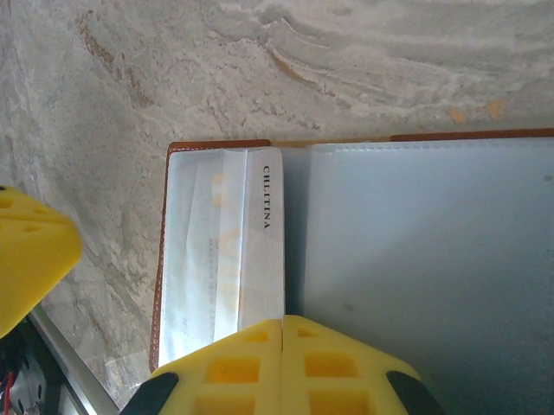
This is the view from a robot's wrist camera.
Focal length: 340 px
What depth does the camera see the card holder @ column 415, row 259 at, in cm?
Answer: 7.7 cm.
Which of these is closer to the viewer: the spot at column 50, row 211 or the spot at column 99, row 343?
Answer: The spot at column 50, row 211.
Is the pale card @ column 221, row 251 less than 6 cm out from the lens? Return a boolean.
Answer: False
Could you estimate how far the spot at column 350, row 375 is from the camera, in cm?
Answer: 7.0 cm.
From the camera, how far is the spot at column 287, row 277, in cm?
Answer: 9.8 cm.
depth check: the spot at column 110, row 325 beyond the spot at column 67, row 386? Return a boolean.
Answer: False
